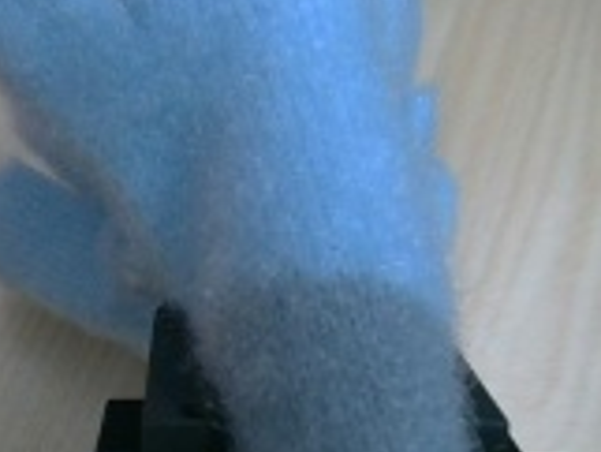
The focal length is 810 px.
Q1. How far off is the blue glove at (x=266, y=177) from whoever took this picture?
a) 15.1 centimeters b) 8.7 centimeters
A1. b) 8.7 centimeters

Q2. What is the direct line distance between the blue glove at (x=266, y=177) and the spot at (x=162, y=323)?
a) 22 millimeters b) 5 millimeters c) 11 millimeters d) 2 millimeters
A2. a) 22 millimeters

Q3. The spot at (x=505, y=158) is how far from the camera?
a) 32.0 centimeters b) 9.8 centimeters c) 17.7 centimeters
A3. c) 17.7 centimeters

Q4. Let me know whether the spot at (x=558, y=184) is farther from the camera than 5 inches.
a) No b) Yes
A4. b) Yes

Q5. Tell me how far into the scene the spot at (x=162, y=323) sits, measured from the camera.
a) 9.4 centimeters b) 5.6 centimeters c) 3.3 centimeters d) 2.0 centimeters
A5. a) 9.4 centimeters

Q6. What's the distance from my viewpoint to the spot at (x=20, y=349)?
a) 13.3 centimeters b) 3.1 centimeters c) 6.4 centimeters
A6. a) 13.3 centimeters

